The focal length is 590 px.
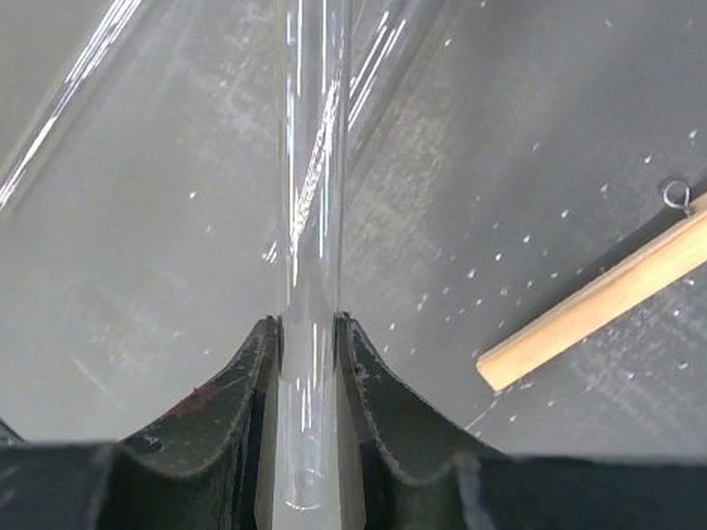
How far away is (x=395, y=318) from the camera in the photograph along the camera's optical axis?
0.234 m

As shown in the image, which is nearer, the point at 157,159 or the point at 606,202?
the point at 606,202

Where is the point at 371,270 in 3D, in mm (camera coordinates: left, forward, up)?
(-7, 232, -2)

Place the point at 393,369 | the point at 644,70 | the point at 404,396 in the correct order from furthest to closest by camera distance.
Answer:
the point at 393,369, the point at 644,70, the point at 404,396

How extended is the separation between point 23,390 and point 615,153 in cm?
31.3

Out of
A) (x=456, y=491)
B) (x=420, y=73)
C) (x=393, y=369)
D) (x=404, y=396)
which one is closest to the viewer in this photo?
(x=456, y=491)

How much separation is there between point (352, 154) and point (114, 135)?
11.1 centimetres

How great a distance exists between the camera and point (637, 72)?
0.187m

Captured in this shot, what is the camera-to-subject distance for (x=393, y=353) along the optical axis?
0.781 feet

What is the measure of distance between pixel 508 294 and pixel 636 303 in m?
0.043

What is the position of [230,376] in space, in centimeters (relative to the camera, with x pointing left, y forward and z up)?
(2.1, 10.1, -1.9)

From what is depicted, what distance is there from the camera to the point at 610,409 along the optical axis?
217 mm

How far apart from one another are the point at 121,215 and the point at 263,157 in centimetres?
7.9

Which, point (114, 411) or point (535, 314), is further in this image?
point (114, 411)

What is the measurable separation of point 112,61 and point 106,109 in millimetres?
21

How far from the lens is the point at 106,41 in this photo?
9.57 inches

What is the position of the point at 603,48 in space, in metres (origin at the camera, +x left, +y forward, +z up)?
(-0.079, 0.188, 0.069)

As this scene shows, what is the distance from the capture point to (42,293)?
29.2cm

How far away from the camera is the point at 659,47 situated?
0.600 feet

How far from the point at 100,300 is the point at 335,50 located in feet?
0.701

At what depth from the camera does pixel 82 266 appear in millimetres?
279

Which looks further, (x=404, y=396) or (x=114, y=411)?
(x=114, y=411)

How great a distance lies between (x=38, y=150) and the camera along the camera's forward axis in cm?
27.0
